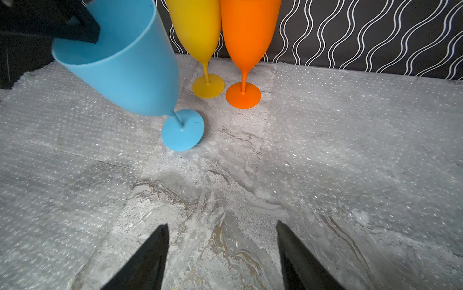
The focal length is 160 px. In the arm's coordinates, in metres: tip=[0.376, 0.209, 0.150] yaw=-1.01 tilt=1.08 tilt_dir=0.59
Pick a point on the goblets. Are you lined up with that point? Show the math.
Goblets: pixel (240, 37)
Going straight down, the gripper lands at: (231, 253)
Gap right in the image ≈ 0.017 m
Gap up in the image ≈ 0.232 m
Image right, in the arm's axes = (cos(yaw), sin(yaw)) = (cos(-1.01), sin(-1.01)) = (0.532, -0.847)
Image up, in the arm's axes = (-sin(yaw), cos(yaw)) = (0.847, 0.532)
Move = gap right · image right + gap up · image up = 0.017 · (0.532, -0.847) + 0.232 · (0.847, 0.532) = (0.206, 0.109) m
Target = tip + move = (0.376, 0.209) + (0.206, 0.109) = (0.582, 0.318) m
Length of the move = √(0.206² + 0.109²) = 0.233 m
Lined up (within 0.02 m)? 0.233 ≥ 0.02, so no
